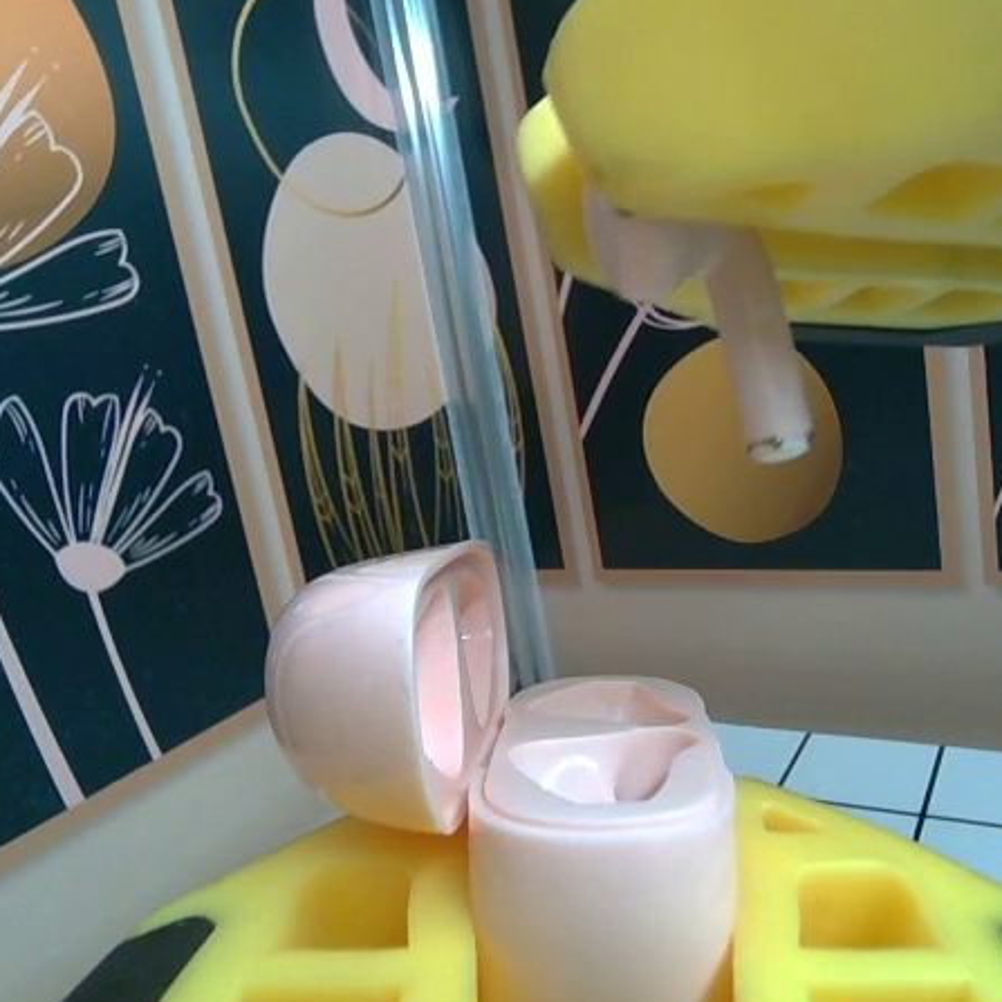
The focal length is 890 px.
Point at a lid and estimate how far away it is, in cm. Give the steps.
Pixel: (388, 673)
Endpoints: (388, 559), (388, 826)
Apparent size = 826 - 559 = 267 px
True size ≈ 2.1 cm
Distance from the camera = focal length × true size / apparent size = 890 × 2.1 / 267 = 7.0 cm
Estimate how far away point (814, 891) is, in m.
0.069
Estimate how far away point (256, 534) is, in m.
0.651
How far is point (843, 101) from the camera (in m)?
0.060
